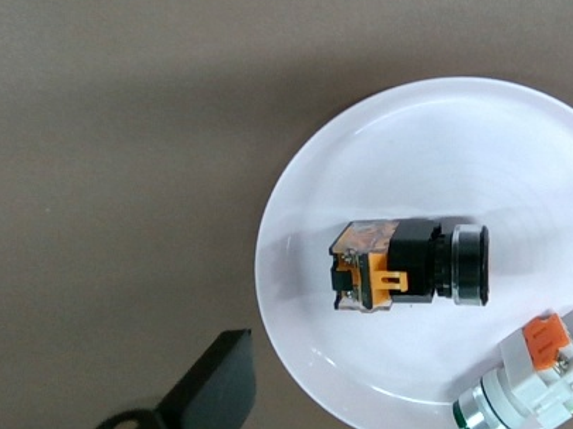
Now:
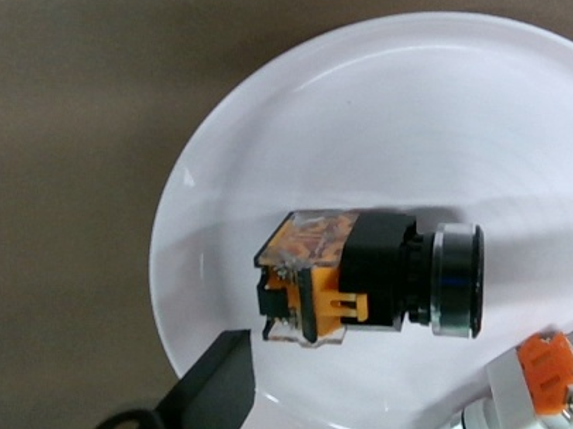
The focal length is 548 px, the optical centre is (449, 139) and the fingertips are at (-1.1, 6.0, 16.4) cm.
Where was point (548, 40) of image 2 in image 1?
[528, 93]
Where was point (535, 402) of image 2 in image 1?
[534, 362]
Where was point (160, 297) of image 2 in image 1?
[261, 281]
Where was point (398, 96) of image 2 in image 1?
[426, 136]
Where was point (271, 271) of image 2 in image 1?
[340, 258]
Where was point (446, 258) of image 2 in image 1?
[461, 248]
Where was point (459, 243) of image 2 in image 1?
[470, 237]
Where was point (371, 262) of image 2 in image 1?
[409, 250]
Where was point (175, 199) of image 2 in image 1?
[273, 213]
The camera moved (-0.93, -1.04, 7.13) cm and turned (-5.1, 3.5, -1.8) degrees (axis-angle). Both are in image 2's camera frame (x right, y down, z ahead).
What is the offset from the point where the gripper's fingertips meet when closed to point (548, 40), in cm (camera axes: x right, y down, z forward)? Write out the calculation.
Same point in image 1: (528, 93)
Lens distortion: small
Corrected for the turn = (528, 93) rotated by (5.1, -3.5, 1.8) degrees = (497, 46)
Disparity in x = 497 - 548 = -51 px
Pixels from centre = 497 - 449 = 48 px
Depth = (focal length · move right - pixels from centre · move ahead) / disparity = (548 · (-0.93) - 48 · 7.13) / (-51) = (-509.64 - 342.24) / (-51) = -851.88 / (-51) = 16.7 cm
Right of the camera = (x - centre x) · depth / focal length = (548 - 449) · 16.7 / 548 = 3.0 cm
Down from the camera = (y - centre y) · depth / focal length = (40 - 139) · 16.7 / 548 = -3.0 cm
From the fingertips = (right, down, depth) - fingertips = (3.0, -3.0, 16.7) - (-1.1, 6.0, 16.4) = (4.1, -9.0, 0.3) cm
If I closed now, would that point be between the fingertips? no
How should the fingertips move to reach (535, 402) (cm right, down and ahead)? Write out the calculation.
Same point in image 1: (534, 362)
Lens distortion: small
Corrected for the turn = (534, 362) rotated by (5.1, -3.5, 1.8) degrees = (492, 308)
Disparity in y = 308 - 402 = -94 px
Pixels from centre = 308 - 139 = 169 px
Depth = (focal length · move down - pixels from centre · move ahead) / disparity = (548 · (-1.04) - 169 · 7.13) / (-94) = (-569.92 - 1204.97) / (-94) = -1774.89 / (-94) = 18.9 cm
Right of the camera = (x - centre x) · depth / focal length = (535 - 449) · 18.9 / 548 = 3.0 cm
Down from the camera = (y - centre y) · depth / focal length = (402 - 139) · 18.9 / 548 = 9.1 cm
From the fingertips = (right, down, depth) - fingertips = (3.0, 9.1, 18.9) - (-1.1, 6.0, 16.4) = (4.1, 3.1, 2.5) cm
If I closed now, would that point be between the fingertips? no
